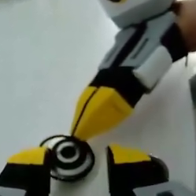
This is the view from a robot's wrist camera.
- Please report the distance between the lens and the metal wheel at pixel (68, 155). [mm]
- around 136 millimetres
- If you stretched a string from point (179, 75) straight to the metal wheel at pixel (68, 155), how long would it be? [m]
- around 0.211 metres
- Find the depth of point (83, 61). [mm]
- around 259 millimetres
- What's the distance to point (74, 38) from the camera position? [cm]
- around 30.9 centimetres
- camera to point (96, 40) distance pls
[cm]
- around 30.6 centimetres
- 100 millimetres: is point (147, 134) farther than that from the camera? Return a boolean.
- true
